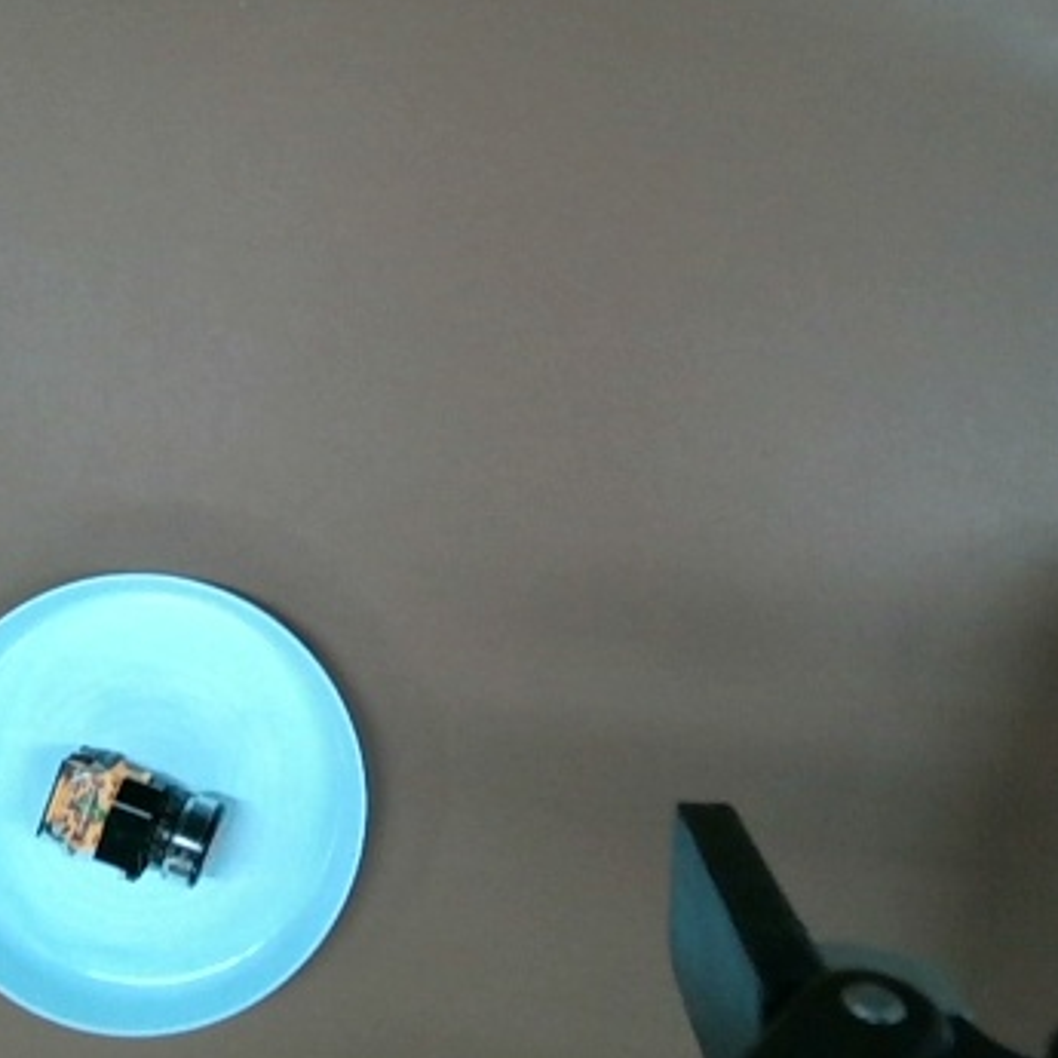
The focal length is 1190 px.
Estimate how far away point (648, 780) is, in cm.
49.8
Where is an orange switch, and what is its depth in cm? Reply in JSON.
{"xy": [130, 811], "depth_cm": 46.7}
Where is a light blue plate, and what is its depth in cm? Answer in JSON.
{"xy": [200, 682], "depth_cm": 49.7}
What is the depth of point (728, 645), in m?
0.500
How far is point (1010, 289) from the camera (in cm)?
50.5
